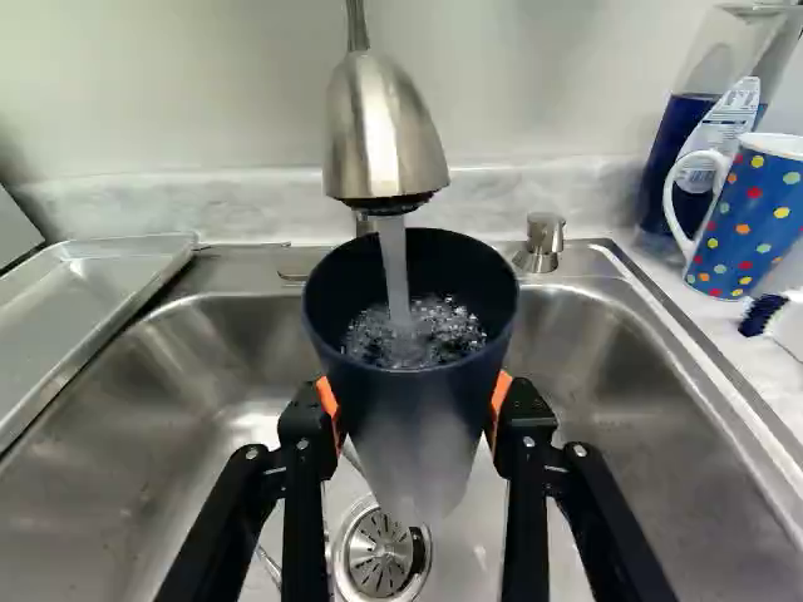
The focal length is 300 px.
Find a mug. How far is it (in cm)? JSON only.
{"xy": [750, 226], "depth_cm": 26.0}
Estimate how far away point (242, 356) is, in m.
0.410
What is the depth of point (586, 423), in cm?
37.1
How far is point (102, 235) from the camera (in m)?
0.441
